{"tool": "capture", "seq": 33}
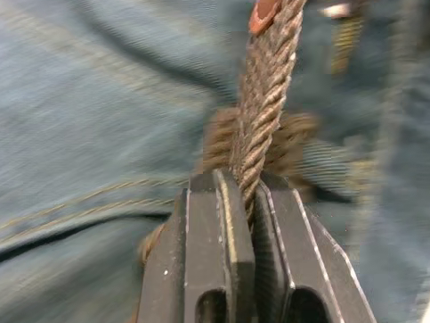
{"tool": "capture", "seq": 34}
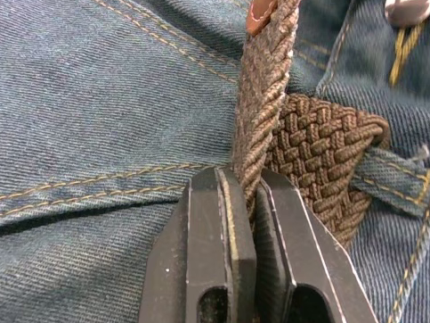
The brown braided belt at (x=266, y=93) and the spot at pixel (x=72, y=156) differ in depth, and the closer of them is the brown braided belt at (x=266, y=93).
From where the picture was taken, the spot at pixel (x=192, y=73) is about 12.2 cm away.
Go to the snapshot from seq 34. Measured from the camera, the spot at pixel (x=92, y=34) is 12.7 cm away.
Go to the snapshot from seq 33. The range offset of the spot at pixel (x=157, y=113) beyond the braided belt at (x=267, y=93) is 5.8 cm.
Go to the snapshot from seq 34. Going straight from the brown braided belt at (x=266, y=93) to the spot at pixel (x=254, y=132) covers 0.8 cm.
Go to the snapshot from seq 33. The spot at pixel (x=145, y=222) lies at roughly 11.0 cm from the camera.
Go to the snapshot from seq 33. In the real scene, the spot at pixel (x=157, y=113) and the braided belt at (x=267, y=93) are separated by 6.7 cm, point to point.
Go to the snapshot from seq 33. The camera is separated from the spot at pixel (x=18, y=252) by 10.3 cm.
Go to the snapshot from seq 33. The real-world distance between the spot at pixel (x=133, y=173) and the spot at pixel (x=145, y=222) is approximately 1.9 cm.
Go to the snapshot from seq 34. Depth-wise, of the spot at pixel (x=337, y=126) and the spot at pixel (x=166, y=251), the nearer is the spot at pixel (x=166, y=251).
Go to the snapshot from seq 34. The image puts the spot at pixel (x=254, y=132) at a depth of 7.6 cm.
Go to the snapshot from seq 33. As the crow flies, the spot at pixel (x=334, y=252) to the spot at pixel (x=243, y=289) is 1.8 cm.
